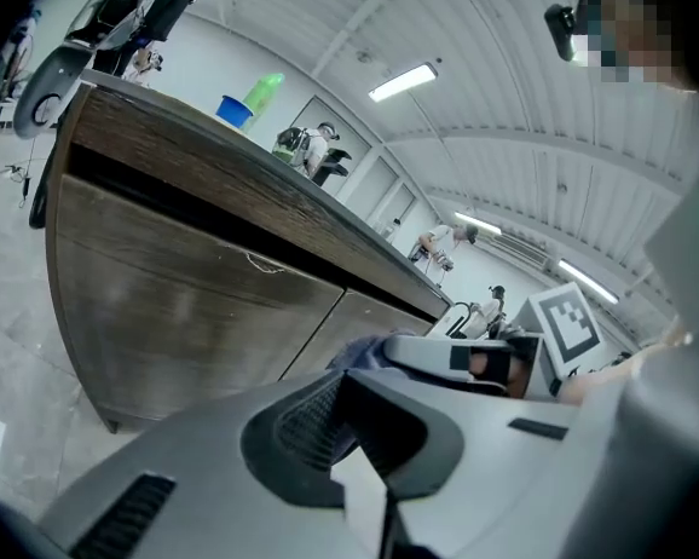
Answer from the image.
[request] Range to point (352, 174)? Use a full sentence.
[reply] Point (352, 174) sits 366.6 centimetres from the camera.
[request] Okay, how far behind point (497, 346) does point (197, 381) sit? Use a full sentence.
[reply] Point (197, 381) is farther from the camera than point (497, 346) by 11.3 centimetres.
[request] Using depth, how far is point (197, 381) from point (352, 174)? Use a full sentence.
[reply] As the crow flies, point (197, 381) to point (352, 174) is 423.0 centimetres.
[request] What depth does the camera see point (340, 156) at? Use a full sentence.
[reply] From where the picture was taken, point (340, 156) is about 51.2 centimetres away.
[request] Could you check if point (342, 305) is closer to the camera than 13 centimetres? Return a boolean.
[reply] False
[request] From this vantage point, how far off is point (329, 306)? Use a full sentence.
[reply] The scene depth at point (329, 306) is 27.9 centimetres.
